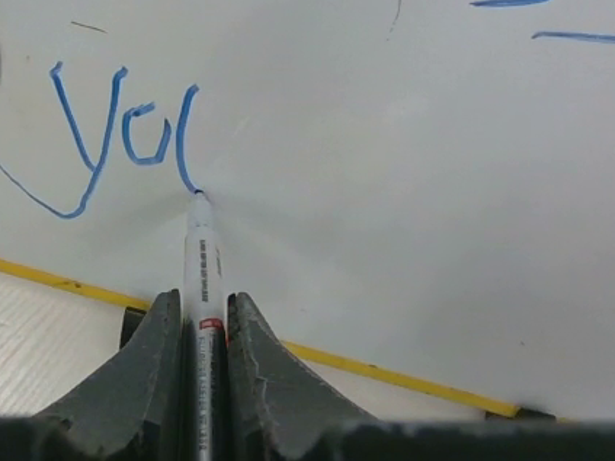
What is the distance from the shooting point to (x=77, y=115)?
20.5 cm

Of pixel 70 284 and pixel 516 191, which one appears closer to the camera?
pixel 516 191

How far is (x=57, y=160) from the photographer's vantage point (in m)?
0.216

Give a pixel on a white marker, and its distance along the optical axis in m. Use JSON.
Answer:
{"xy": [201, 272], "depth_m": 0.156}

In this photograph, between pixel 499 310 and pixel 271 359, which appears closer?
pixel 271 359

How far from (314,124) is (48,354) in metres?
0.149

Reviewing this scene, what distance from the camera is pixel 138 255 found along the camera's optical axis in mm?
240

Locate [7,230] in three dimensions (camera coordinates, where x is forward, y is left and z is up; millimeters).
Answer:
(237, 120, 0)

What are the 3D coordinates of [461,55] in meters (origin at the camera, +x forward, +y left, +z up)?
(0.184, -0.042, 0.049)

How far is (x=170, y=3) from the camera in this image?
0.595 ft

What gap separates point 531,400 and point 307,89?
146mm

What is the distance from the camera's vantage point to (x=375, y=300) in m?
0.232

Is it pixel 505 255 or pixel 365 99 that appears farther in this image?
pixel 505 255

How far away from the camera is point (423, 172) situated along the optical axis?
0.204 meters

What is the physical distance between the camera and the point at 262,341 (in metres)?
0.108

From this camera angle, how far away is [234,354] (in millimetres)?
110

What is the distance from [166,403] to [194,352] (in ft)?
0.111

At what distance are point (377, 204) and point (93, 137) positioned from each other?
9.9cm
